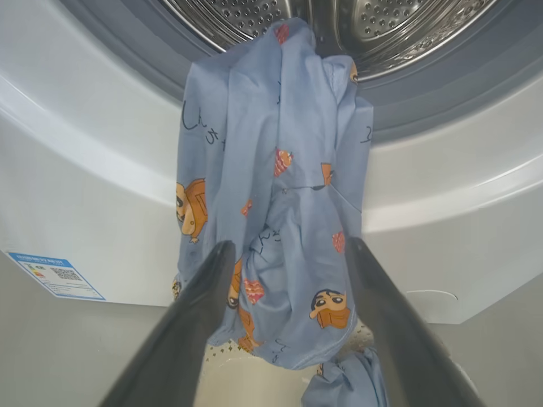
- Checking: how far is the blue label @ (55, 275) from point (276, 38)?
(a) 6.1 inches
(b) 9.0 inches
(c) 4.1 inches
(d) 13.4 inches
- d
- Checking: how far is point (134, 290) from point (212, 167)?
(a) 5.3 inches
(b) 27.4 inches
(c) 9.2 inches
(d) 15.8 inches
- c
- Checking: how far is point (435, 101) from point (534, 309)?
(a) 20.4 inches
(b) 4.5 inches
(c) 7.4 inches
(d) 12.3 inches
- a
